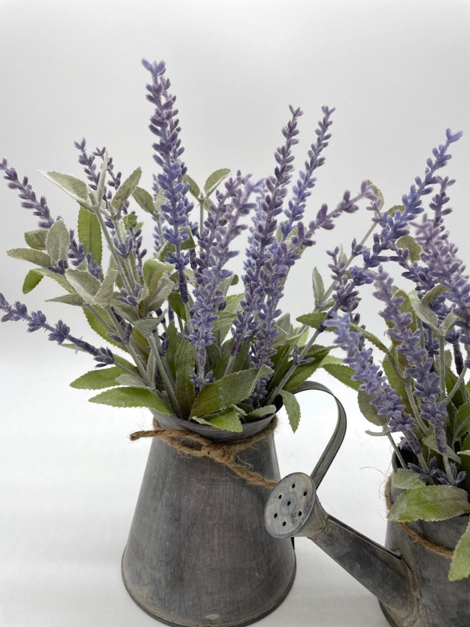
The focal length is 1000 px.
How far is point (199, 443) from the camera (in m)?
0.499
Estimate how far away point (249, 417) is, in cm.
49.3
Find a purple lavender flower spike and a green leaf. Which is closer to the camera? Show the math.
Purple lavender flower spike: at (170, 170), depth ≈ 41.8 cm
Green leaf: at (132, 399), depth ≈ 47.7 cm
Comparison: 41.8 < 47.7
Answer: purple lavender flower spike
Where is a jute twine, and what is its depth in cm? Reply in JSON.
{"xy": [213, 449], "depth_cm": 49.1}
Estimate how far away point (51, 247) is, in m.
0.432
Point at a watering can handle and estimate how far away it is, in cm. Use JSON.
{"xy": [334, 438], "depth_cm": 51.1}
